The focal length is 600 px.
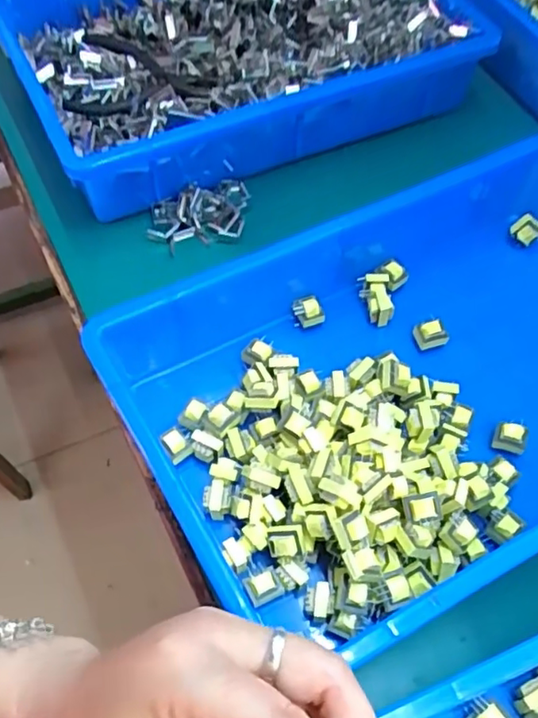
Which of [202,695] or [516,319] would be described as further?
[516,319]

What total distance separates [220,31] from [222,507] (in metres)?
0.445

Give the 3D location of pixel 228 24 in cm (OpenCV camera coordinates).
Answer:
(-3.8, -28.0, 60.1)

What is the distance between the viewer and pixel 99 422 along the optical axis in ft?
4.107

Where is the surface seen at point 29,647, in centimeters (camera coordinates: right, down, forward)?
(-9.9, 12.0, 22.3)

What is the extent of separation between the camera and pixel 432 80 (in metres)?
0.535

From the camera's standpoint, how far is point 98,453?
1.192 meters

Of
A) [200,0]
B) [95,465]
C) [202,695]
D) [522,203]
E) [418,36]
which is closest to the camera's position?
[202,695]

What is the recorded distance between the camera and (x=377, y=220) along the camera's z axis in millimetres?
425

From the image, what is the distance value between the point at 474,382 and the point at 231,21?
0.397m

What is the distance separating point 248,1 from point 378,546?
0.511m

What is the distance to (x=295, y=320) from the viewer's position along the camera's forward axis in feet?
1.435

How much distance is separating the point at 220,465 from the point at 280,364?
0.276ft

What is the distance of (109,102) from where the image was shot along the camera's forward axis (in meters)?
0.497

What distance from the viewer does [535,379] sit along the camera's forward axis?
16.81 inches

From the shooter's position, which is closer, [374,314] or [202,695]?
[202,695]

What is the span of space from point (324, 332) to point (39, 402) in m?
1.009

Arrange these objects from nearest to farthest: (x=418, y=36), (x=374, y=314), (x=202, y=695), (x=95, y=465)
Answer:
1. (x=202, y=695)
2. (x=374, y=314)
3. (x=418, y=36)
4. (x=95, y=465)

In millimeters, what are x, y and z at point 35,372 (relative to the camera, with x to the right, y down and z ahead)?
(-511, 53, 1308)

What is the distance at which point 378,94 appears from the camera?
0.520 metres

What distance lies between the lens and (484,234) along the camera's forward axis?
0.497m

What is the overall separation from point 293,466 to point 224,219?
0.233m

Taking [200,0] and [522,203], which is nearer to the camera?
[522,203]
